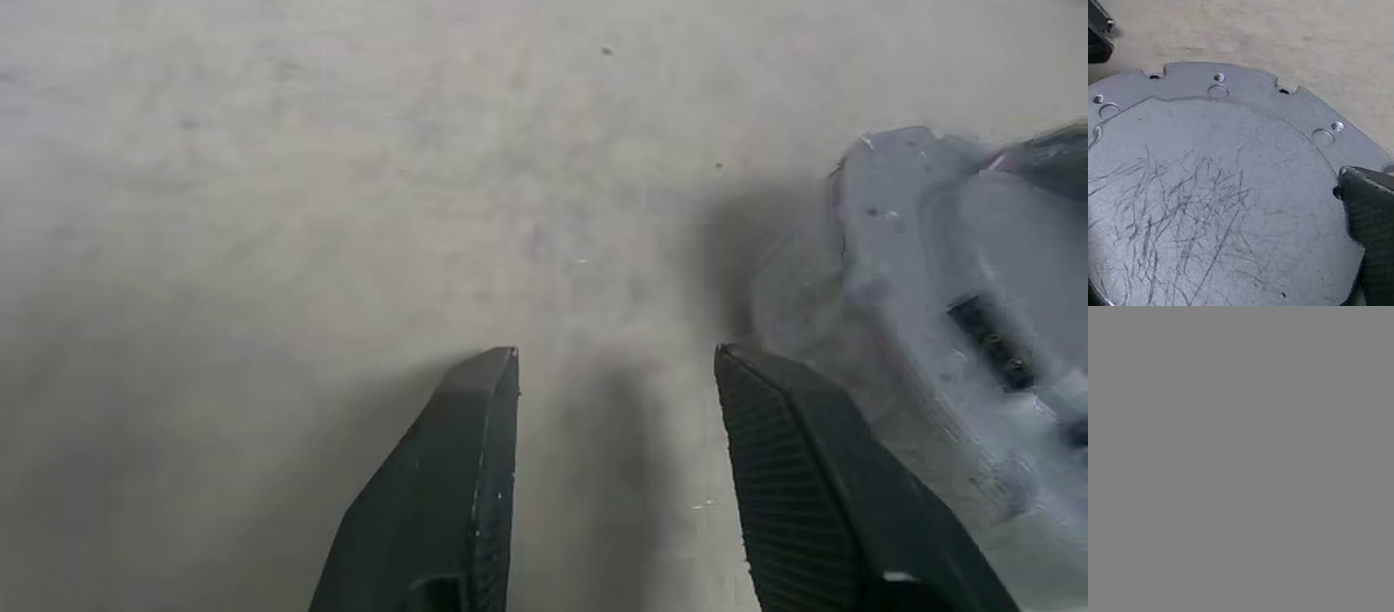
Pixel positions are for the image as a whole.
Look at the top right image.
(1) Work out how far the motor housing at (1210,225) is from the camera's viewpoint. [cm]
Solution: Around 9.4 cm
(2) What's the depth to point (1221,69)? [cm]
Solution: Around 12.1 cm
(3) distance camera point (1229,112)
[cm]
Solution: Around 11.5 cm
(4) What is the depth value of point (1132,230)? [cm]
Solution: Around 9.1 cm
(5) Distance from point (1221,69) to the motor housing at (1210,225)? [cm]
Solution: Around 4.4 cm
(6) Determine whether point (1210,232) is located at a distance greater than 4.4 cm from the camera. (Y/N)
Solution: Y
